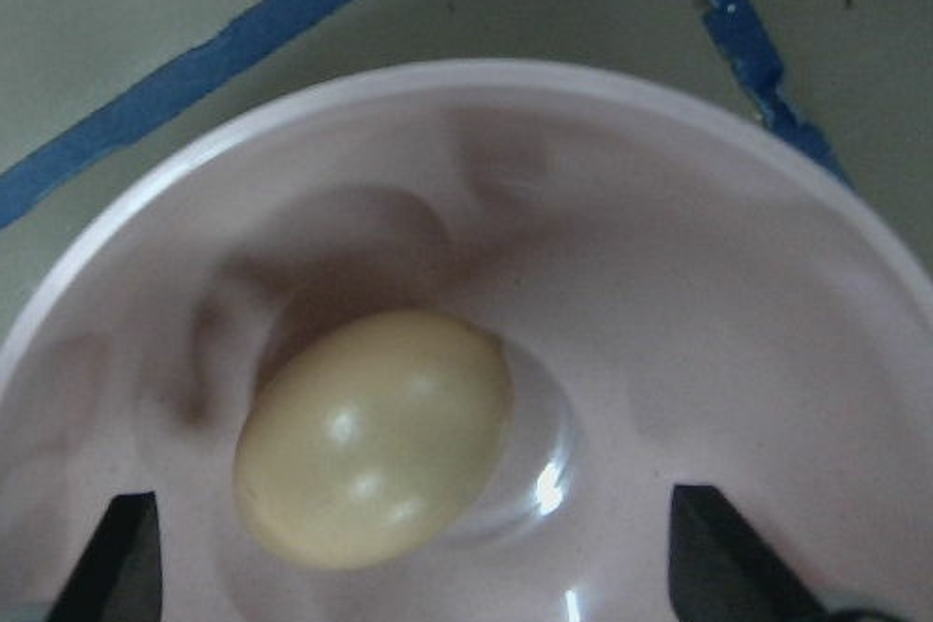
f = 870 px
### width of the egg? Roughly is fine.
6 centimetres wide.

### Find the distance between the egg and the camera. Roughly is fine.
Maybe 15 centimetres.

